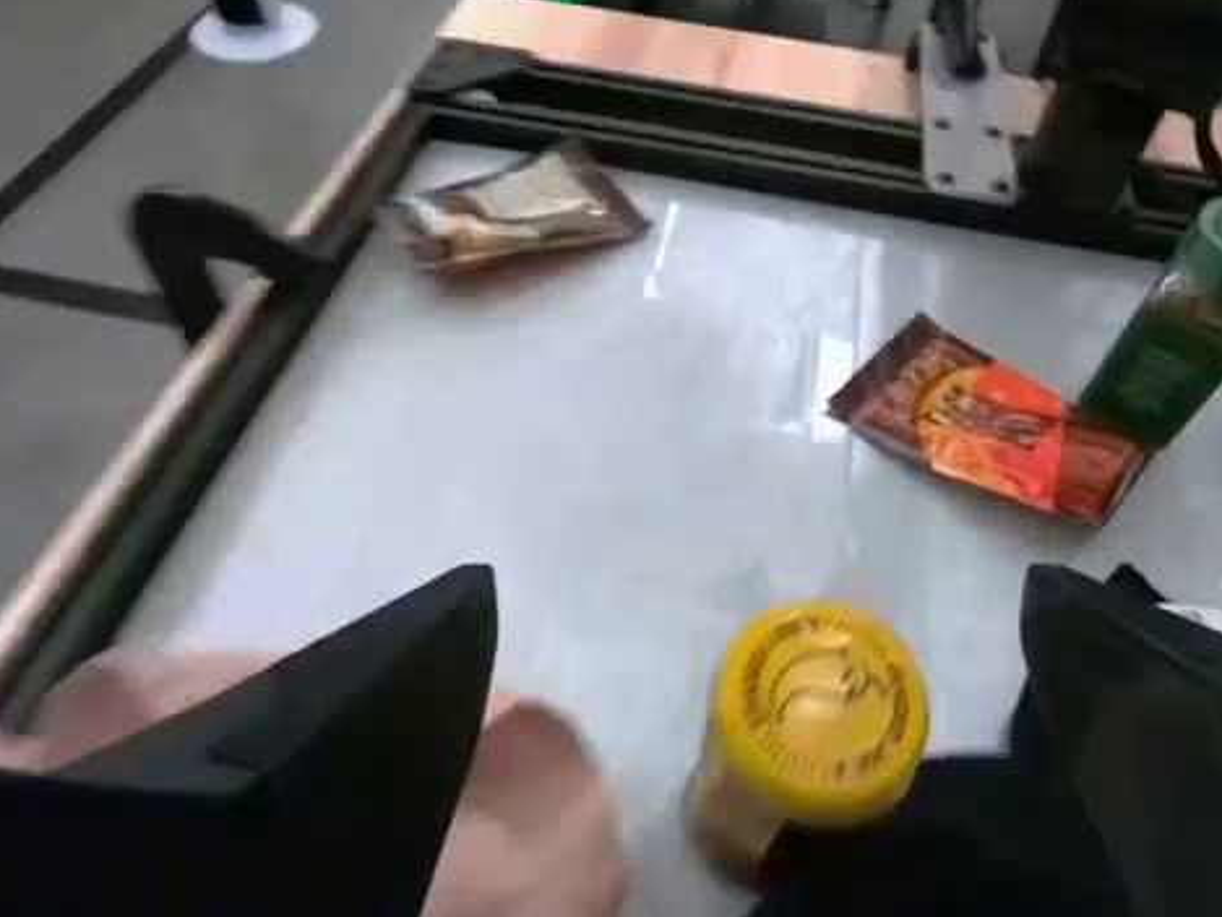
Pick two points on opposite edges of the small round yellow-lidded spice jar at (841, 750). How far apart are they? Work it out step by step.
Real size ≈ 4.5 cm
Endpoints: (708, 718), (915, 769)
Size in pixels = √((915 − 708)² + (769 − 718)²) = 213 px
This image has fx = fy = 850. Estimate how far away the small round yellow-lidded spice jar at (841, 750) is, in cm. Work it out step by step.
Depth = focal length × real size / size in pixels = 850 × 4.5 / 213 = 18.0 cm
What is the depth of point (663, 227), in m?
0.454
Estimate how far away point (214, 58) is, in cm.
213.8
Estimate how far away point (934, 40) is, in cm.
55.6
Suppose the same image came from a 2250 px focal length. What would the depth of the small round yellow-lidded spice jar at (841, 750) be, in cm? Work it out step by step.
Depth = focal length × real size / size in pixels = 2250 × 4.5 / 213 = 47.5 cm
